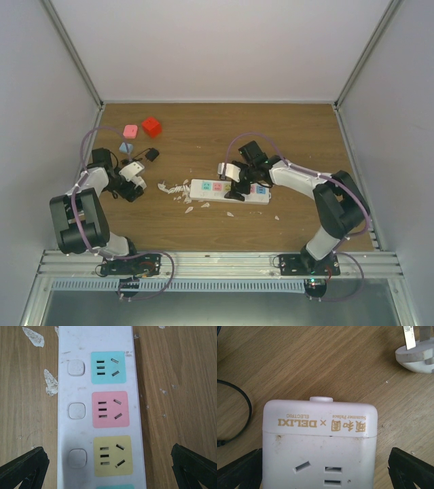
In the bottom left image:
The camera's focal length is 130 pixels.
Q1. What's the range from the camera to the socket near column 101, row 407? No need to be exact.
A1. 0.12 m.

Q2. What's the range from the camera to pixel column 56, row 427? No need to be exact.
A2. 0.15 m.

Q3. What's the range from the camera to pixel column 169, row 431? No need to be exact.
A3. 0.15 m.

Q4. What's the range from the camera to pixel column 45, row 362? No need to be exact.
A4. 0.16 m.

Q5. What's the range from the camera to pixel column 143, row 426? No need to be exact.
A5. 0.15 m.

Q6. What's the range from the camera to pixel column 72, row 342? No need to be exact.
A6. 0.13 m.

